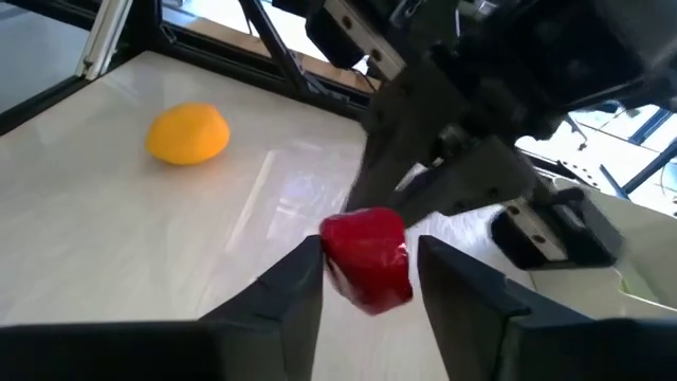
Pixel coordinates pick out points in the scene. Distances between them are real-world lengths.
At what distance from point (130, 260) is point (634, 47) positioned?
12.04 inches

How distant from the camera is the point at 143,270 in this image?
0.822ft

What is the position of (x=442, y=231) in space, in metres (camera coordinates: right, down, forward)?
(0.112, 0.046, 0.392)

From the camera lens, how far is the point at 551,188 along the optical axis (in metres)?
0.159

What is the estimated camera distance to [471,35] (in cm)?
14.1

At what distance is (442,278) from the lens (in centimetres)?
8.5

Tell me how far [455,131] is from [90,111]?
377 millimetres

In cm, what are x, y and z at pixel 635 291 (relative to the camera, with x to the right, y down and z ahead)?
(35.7, 12.4, 41.7)

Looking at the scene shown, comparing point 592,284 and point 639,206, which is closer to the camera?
point 592,284

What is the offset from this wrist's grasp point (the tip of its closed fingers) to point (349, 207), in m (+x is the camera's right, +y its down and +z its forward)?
(-0.009, -0.012, 0.026)

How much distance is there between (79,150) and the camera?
0.311 metres

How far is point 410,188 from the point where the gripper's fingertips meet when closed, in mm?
38

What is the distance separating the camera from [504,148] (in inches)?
5.30

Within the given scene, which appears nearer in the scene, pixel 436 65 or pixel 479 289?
pixel 479 289

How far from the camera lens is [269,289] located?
69mm

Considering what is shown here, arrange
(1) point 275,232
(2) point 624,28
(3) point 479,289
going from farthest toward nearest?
(1) point 275,232
(2) point 624,28
(3) point 479,289

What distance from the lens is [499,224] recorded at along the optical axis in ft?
0.621

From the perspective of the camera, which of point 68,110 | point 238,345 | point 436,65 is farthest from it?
point 68,110

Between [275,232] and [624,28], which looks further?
[275,232]

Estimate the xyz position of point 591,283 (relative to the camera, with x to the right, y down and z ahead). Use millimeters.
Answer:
(232, 87, 319)

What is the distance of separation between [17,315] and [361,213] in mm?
241

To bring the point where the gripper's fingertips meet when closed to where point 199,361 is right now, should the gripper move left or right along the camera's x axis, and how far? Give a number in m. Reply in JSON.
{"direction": "left", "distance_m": 0.025}

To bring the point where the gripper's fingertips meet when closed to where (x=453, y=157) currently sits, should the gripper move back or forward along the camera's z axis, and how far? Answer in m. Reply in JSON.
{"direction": "forward", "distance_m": 0.034}

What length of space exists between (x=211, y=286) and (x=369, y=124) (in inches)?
7.19

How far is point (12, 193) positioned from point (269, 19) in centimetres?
34.0

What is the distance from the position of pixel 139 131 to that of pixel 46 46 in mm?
186

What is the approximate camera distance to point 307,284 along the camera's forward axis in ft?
0.246
